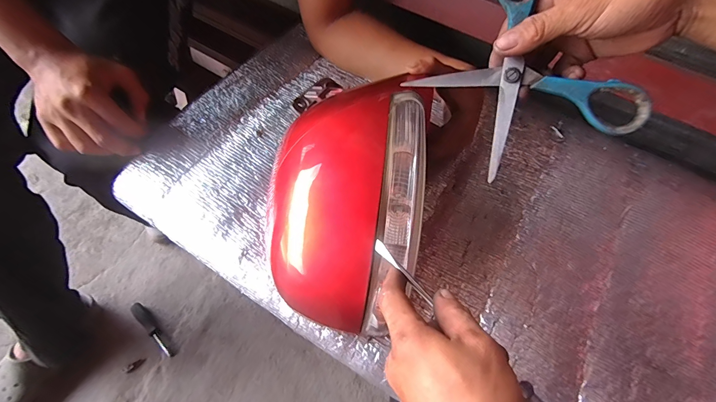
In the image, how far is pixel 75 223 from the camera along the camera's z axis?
918 mm

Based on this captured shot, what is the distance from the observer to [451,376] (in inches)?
8.15

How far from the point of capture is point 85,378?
27.89 inches

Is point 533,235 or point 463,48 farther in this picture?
point 463,48

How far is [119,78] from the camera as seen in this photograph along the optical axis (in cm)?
42.6

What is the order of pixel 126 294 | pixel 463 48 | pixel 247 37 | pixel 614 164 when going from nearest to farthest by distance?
pixel 614 164
pixel 463 48
pixel 247 37
pixel 126 294

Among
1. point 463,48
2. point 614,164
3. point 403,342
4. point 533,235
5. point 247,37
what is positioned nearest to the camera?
point 403,342

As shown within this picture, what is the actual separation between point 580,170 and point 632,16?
0.832 ft

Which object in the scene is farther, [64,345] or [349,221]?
[64,345]

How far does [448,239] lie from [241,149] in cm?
29.0

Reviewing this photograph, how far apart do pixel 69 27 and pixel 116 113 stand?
19.2 cm

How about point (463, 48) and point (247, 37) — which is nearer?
point (463, 48)

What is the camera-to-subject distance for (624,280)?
0.385m

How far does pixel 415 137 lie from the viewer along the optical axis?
0.353 m

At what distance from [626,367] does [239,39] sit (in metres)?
0.724

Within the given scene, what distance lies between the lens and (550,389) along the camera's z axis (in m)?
0.327

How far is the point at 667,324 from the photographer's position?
14.31 inches

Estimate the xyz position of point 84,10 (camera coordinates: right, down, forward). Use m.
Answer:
(-0.374, -0.262, 0.486)

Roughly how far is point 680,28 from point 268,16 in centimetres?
63.6

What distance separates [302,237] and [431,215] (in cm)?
17.7

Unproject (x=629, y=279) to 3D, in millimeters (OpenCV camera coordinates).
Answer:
(299, 86, 386)

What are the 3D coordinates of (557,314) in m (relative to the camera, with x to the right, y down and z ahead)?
(0.207, 0.118, 0.365)

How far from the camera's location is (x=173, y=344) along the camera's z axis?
75.8 cm
